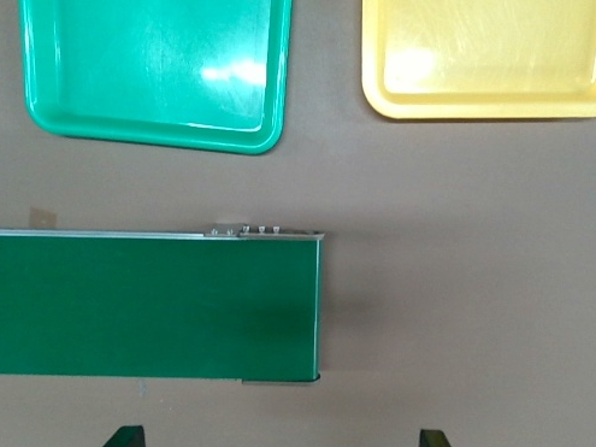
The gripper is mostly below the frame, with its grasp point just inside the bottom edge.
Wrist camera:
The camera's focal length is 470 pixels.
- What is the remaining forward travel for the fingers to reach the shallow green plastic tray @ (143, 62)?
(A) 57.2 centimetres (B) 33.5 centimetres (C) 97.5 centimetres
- (B) 33.5 centimetres
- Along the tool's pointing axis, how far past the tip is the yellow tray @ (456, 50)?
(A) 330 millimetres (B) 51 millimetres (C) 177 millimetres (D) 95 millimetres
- (A) 330 millimetres
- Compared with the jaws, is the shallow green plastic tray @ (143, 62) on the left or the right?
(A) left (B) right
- (A) left
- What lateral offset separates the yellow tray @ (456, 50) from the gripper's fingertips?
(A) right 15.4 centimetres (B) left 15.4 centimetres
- (A) right 15.4 centimetres
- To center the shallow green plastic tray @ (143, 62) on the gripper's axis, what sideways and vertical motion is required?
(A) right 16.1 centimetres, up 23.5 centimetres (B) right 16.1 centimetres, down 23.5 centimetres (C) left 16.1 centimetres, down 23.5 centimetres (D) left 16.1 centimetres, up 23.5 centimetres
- (D) left 16.1 centimetres, up 23.5 centimetres
